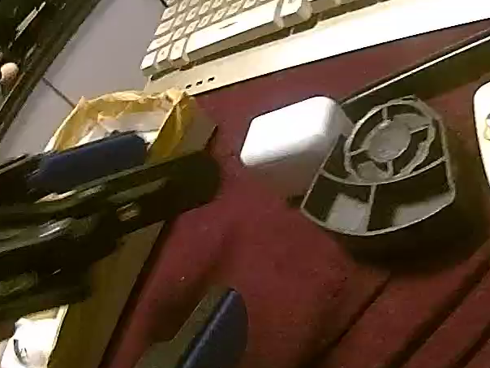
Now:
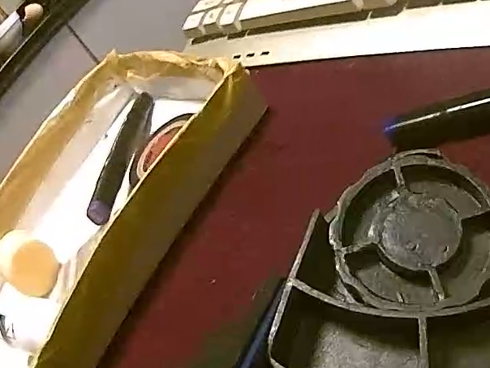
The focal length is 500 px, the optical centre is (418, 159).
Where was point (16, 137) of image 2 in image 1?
hidden
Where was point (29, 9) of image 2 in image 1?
[5, 69]
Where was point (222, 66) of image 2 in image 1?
[171, 97]
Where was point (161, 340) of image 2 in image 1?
[147, 335]
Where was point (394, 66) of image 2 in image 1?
[313, 73]
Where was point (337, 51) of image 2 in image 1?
[268, 68]
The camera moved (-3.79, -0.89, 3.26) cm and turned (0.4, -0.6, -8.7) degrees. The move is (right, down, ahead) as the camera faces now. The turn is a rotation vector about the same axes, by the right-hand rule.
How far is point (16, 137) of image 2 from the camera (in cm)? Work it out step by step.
Same point in image 1: hidden, so can't triangulate
Estimated depth: about 70.5 cm
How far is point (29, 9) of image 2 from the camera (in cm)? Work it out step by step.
Same point in image 1: (5, 69)
Lens distortion: too large to triangulate
Estimated depth: about 76.2 cm
